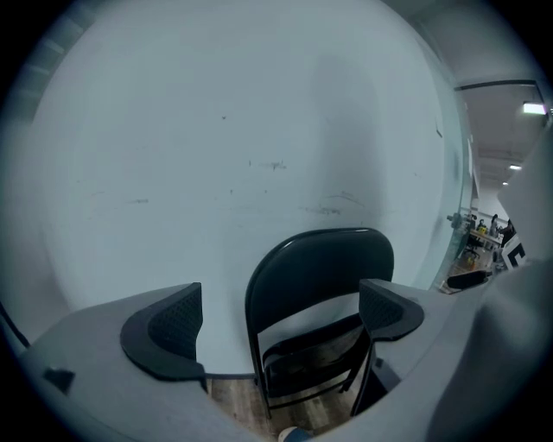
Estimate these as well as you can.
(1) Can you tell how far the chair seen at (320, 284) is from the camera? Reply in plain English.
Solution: I'd say 26.5 centimetres.
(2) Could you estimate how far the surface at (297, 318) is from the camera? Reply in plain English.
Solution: I'd say 34.6 centimetres.
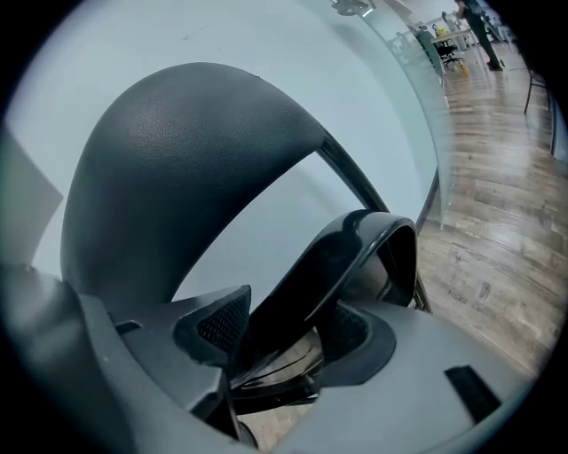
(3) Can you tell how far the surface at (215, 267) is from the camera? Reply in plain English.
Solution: I'd say 26.0 centimetres.
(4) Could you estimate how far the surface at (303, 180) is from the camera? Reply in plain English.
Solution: I'd say 27.2 centimetres.
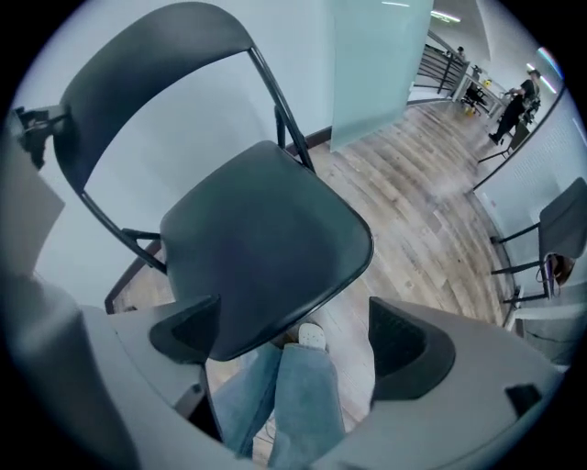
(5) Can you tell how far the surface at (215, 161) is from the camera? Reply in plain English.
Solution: I'd say 57.1 centimetres.
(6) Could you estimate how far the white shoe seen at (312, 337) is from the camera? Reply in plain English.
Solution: I'd say 46.7 centimetres.
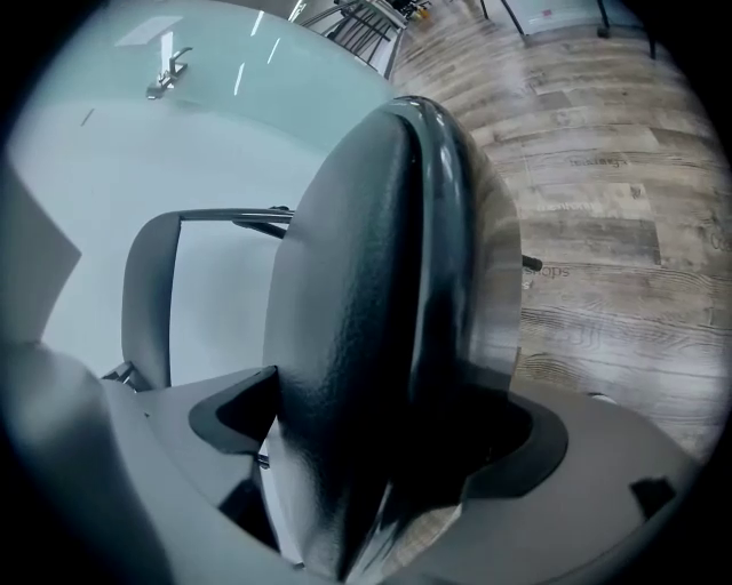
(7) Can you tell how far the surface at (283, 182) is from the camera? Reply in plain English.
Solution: I'd say 55.9 centimetres.
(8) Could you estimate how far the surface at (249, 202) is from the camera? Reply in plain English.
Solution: I'd say 49.8 centimetres.
